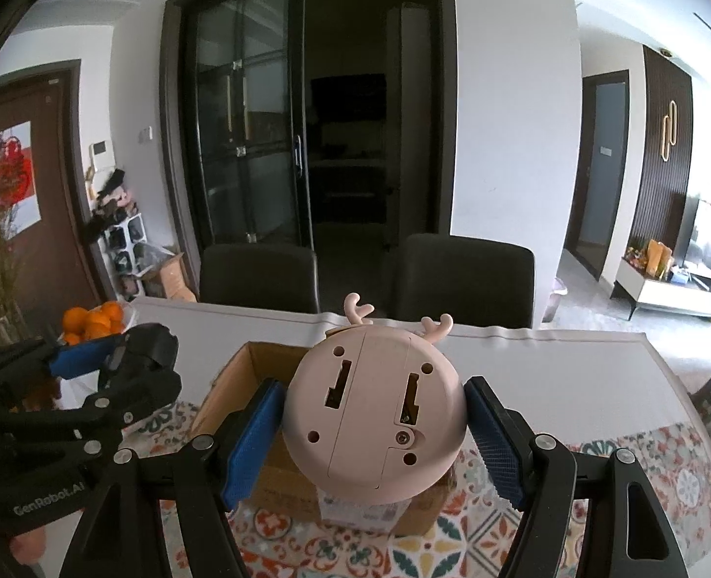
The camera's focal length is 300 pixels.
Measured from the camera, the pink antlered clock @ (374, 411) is ten centimetres away.
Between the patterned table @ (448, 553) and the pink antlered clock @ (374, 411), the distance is thirty centimetres.
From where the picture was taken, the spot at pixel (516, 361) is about fifty centimetres away.
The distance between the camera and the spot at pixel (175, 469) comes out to six centimetres.
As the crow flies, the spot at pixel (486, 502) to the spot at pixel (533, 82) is one hundred forty-seven centimetres.
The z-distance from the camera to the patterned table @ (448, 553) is twenty-three centimetres.
